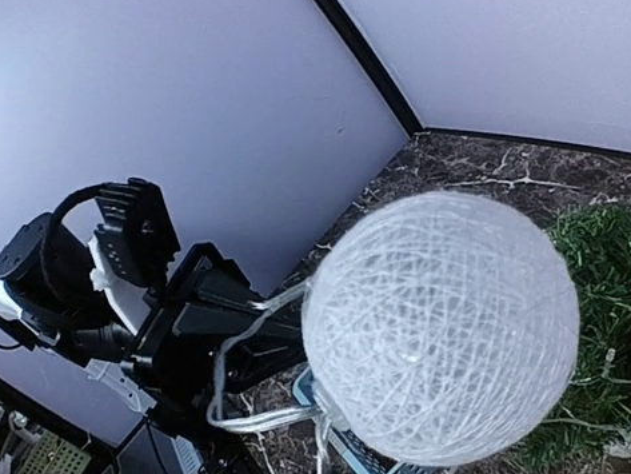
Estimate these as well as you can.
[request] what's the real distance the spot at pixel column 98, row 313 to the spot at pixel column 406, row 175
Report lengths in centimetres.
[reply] 73.5 cm
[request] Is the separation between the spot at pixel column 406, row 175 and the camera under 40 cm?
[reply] no
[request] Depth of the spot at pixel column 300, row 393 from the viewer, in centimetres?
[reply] 56.1 cm
